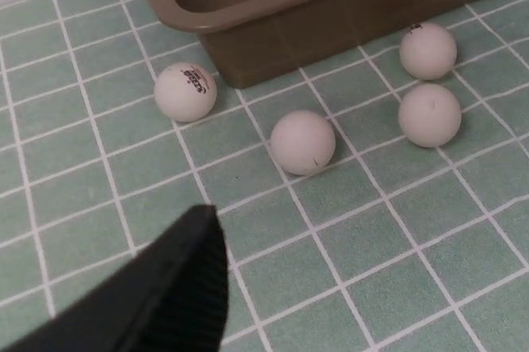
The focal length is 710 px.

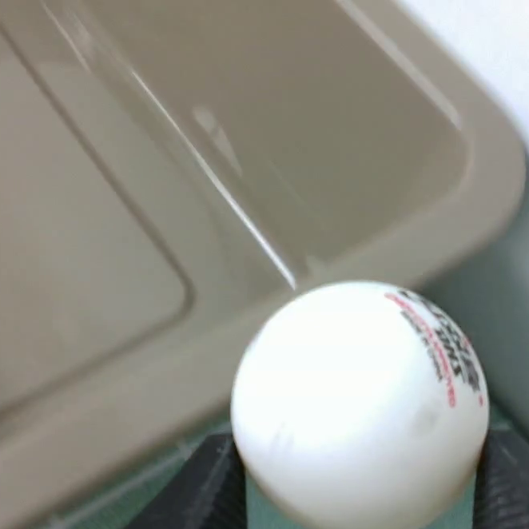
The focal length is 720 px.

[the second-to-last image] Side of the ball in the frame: right.
